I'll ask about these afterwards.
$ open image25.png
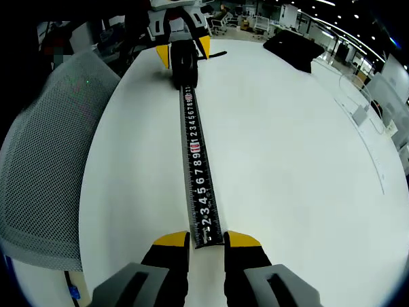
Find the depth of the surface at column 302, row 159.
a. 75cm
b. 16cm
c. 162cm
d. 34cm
b. 16cm
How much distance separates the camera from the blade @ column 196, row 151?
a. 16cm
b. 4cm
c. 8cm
a. 16cm
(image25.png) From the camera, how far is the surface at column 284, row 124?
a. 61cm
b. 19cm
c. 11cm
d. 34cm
b. 19cm
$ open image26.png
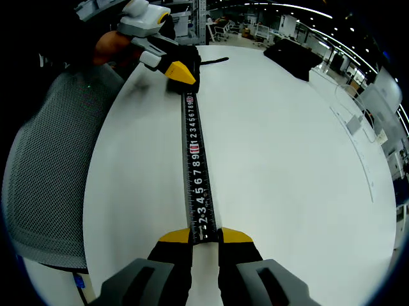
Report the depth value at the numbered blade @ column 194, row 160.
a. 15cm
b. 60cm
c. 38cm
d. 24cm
a. 15cm
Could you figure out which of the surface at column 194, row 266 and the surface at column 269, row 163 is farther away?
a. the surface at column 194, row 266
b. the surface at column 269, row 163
b. the surface at column 269, row 163
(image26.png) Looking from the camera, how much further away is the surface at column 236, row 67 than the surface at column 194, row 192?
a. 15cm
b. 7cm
a. 15cm
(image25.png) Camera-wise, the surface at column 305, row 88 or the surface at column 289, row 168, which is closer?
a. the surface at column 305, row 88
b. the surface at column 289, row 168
b. the surface at column 289, row 168
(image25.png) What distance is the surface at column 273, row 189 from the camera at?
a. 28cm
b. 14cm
b. 14cm
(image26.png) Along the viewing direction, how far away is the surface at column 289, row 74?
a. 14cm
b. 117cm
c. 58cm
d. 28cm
d. 28cm
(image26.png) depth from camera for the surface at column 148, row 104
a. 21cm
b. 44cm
a. 21cm
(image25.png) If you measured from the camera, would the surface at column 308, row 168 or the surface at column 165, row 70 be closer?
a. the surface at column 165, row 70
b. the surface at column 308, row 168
b. the surface at column 308, row 168
